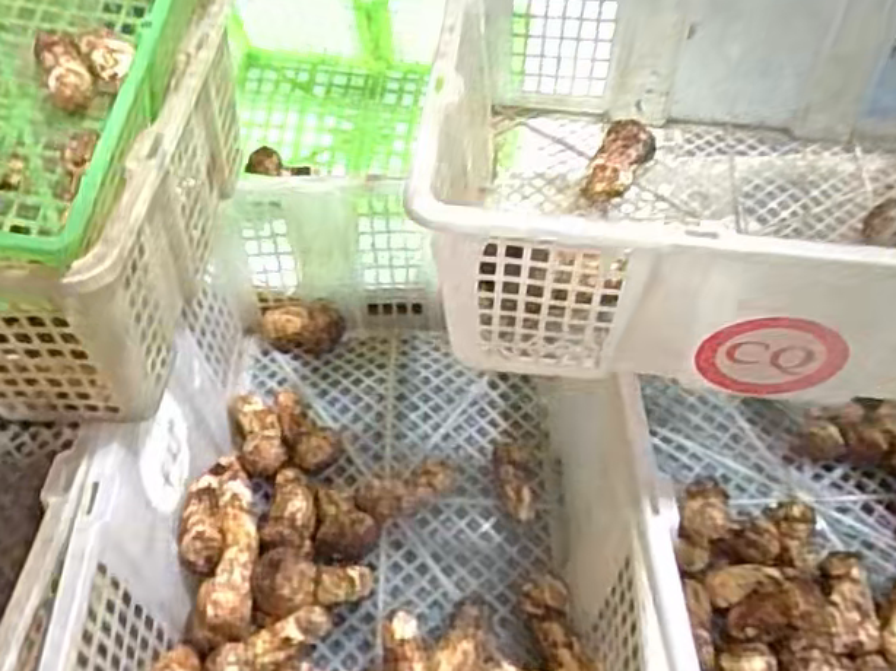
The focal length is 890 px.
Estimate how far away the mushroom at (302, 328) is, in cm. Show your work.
Opposite edges: (259, 326), (345, 329)
Actual size ≈ 8.2 cm
Size in the image = √((345 − 259)² + (329 − 326)²) = 86 px
Depth = focal length × actual size ÷ size in the image = 890 × 8.2 ÷ 86 = 84.9 cm
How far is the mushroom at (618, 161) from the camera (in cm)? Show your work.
Opposite edges: (639, 121), (595, 204)
Actual size ≈ 7.6 cm
Size in the image = √((639 − 595)² + (204 − 121)²) = 94 px
Depth = focal length × actual size ÷ size in the image = 890 × 7.6 ÷ 94 = 72.0 cm
